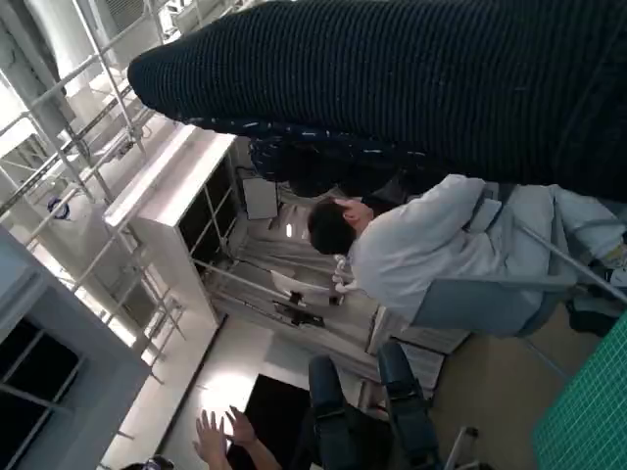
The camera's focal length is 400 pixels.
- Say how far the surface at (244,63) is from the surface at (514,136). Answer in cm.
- approx. 4.6 cm
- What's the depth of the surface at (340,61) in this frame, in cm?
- approx. 6.3 cm
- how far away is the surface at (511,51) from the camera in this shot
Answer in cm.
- approx. 5.5 cm
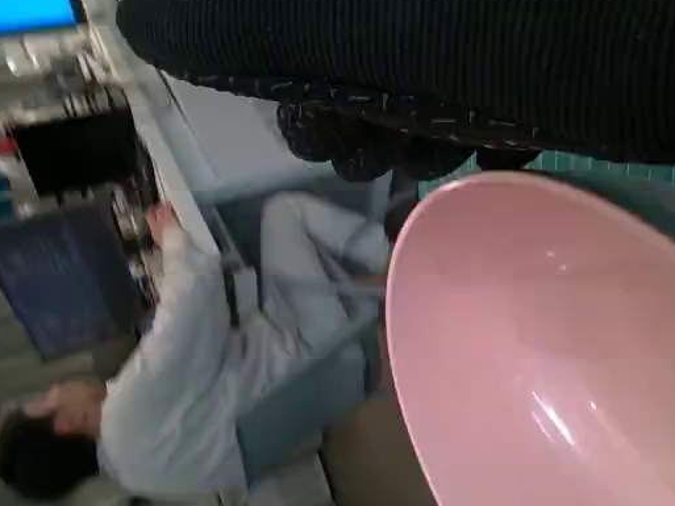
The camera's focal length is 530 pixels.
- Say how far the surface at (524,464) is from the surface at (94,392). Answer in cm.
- approx. 118.9 cm
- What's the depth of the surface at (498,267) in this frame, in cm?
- approx. 14.6 cm
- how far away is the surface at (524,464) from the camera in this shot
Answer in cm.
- approx. 16.7 cm
